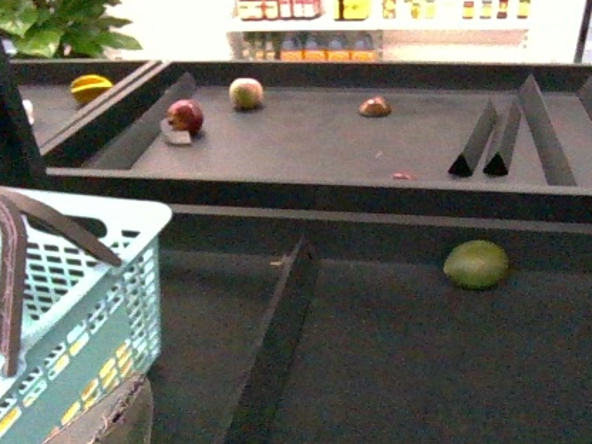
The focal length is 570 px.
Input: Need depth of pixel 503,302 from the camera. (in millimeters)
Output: 754 mm
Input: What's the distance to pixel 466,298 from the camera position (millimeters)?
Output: 766 mm
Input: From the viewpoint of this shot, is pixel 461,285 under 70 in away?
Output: yes
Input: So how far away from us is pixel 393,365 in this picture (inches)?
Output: 26.4 in
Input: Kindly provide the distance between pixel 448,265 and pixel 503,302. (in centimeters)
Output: 9.1 cm
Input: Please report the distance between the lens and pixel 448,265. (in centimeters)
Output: 79.6 cm
